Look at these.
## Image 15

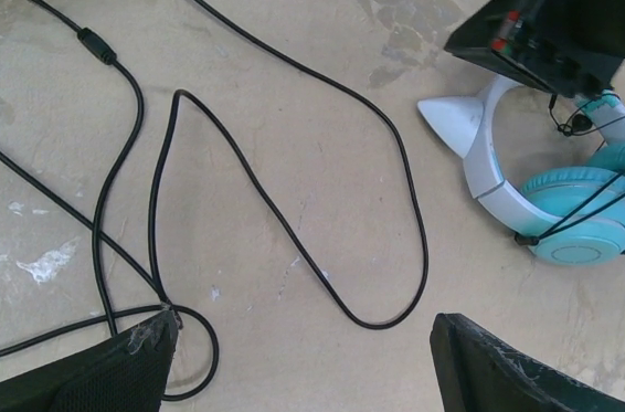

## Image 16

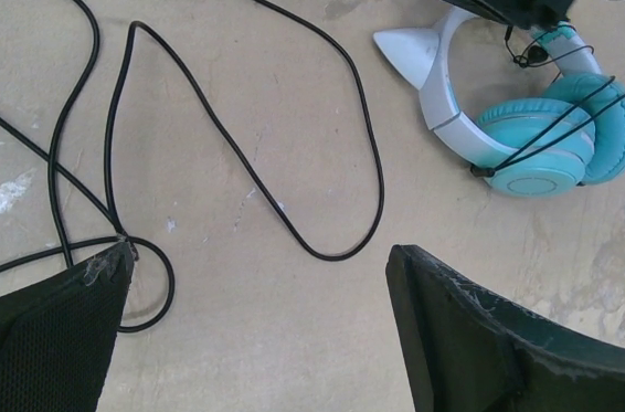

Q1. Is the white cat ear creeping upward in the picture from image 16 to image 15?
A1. no

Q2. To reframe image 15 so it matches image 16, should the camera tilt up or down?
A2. down

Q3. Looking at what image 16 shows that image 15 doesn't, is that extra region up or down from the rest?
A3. down

